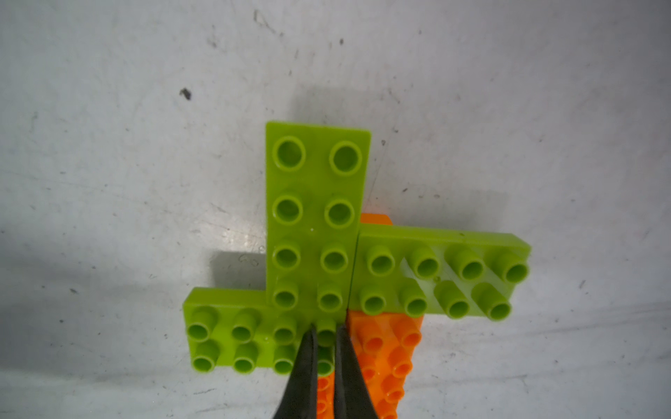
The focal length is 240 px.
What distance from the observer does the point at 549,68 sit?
0.084 m

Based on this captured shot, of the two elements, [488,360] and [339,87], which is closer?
[339,87]

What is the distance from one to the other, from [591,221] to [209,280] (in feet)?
0.574

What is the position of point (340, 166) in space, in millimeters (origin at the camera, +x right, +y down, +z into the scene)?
(3, -12, 72)

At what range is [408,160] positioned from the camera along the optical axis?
0.306 ft

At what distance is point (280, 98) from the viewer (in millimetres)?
84

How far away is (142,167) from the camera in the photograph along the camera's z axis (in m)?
0.090

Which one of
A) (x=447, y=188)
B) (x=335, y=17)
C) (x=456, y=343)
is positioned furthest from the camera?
(x=456, y=343)

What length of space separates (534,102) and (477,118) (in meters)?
0.021

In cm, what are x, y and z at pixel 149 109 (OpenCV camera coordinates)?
(-6.4, -3.3, 8.4)

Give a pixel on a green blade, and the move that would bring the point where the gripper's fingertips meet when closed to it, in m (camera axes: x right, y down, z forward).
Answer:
(232,337), offset (-0.037, -0.005, -0.005)

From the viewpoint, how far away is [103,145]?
8.7 cm

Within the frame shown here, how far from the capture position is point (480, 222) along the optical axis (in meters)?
0.103

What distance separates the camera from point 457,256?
83mm

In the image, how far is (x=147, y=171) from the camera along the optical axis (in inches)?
3.58

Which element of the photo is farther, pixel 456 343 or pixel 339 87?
pixel 456 343

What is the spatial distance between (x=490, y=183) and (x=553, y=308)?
0.079 m
